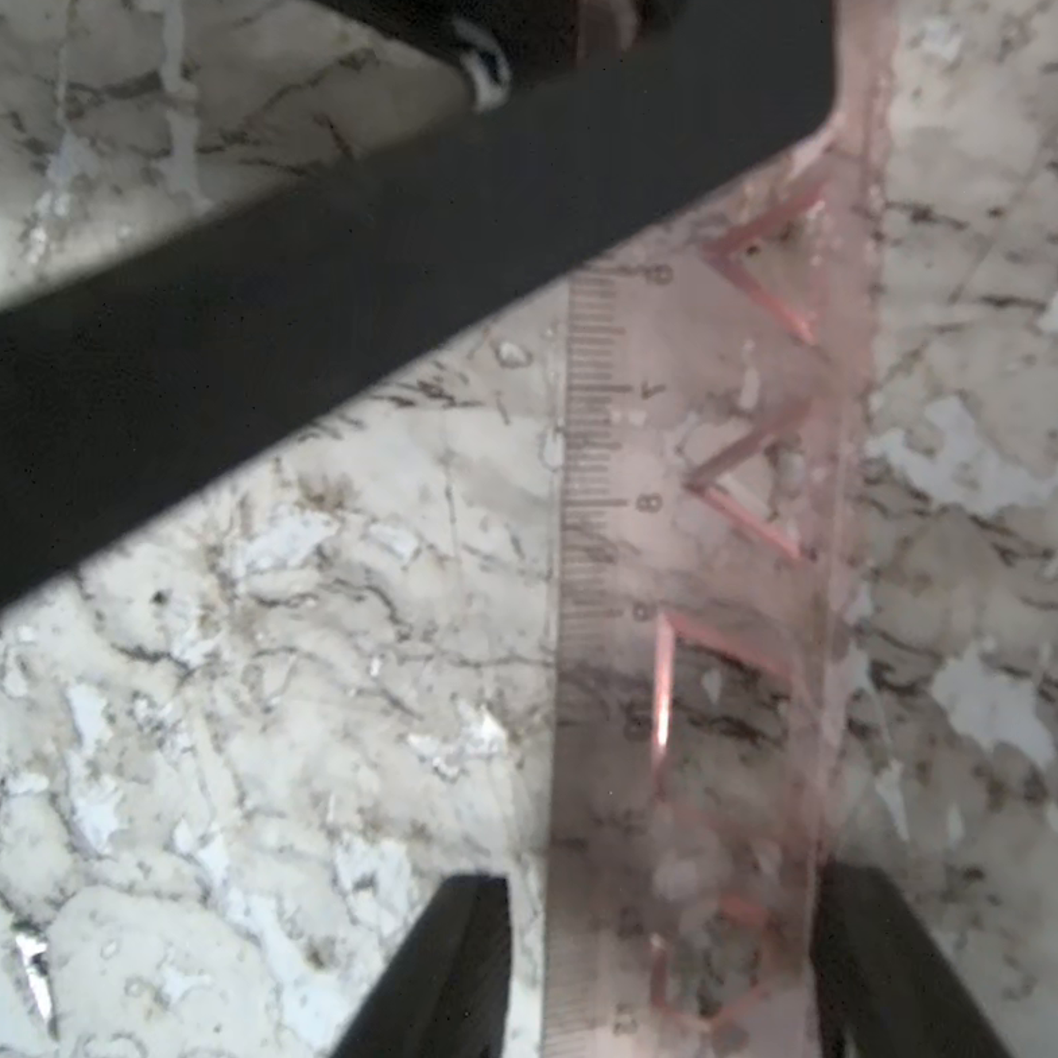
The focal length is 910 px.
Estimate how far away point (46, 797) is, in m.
0.126
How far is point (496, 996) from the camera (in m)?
0.096
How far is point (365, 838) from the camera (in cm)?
11.3
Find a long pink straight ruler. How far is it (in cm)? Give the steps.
Location: (708, 859)
Edge pixels: (565, 417), (862, 429)
Size in the image = √((862 − 565)² + (429 − 417)²) = 297 px
Actual size ≈ 3.2 cm
Depth = focal length × actual size / size in the image = 910 × 3.2 / 297 = 9.8 cm
